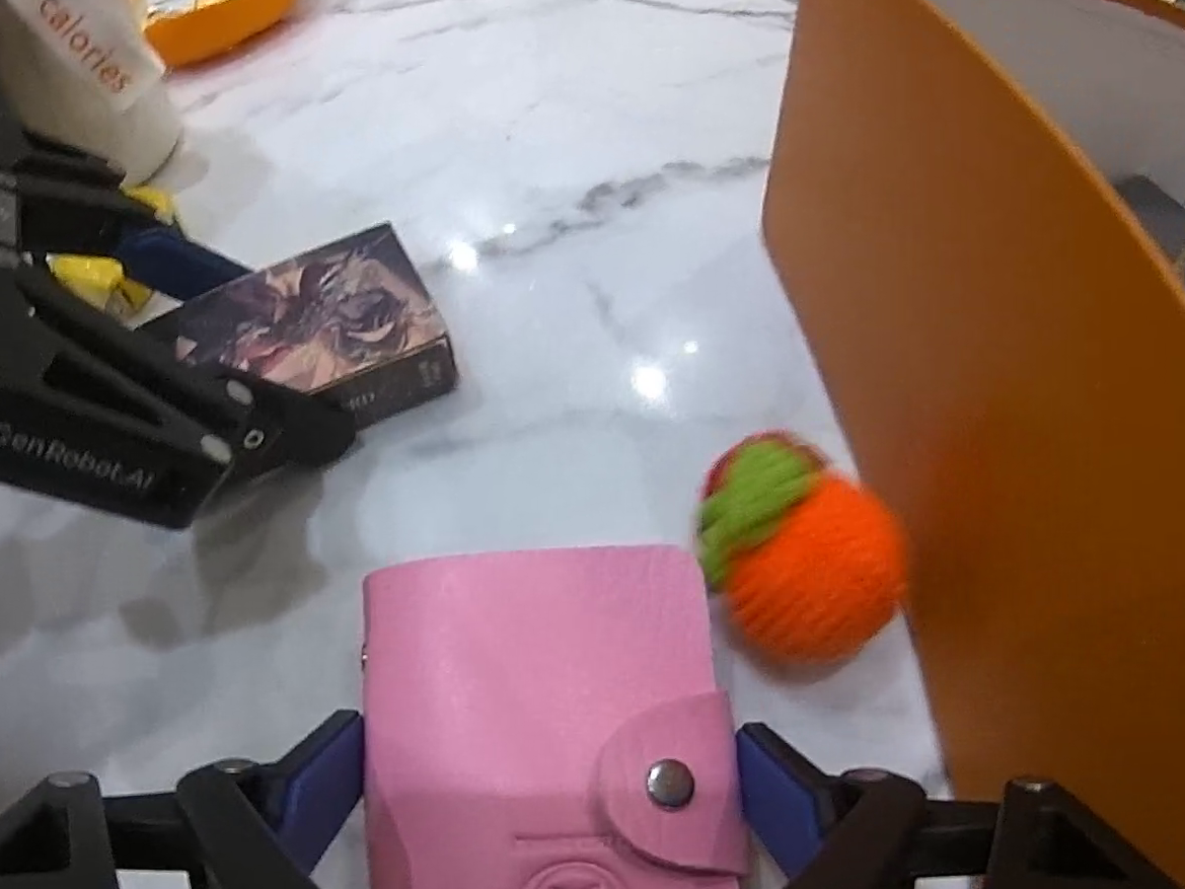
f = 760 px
(1) depth of the plush toy at pixel (799, 548)
(Unit: centimetres)
Solution: About 14.3cm.
(2) width of the plush toy at pixel (799, 548)? (Unit: centimetres)
Solution: 4.8cm or so.
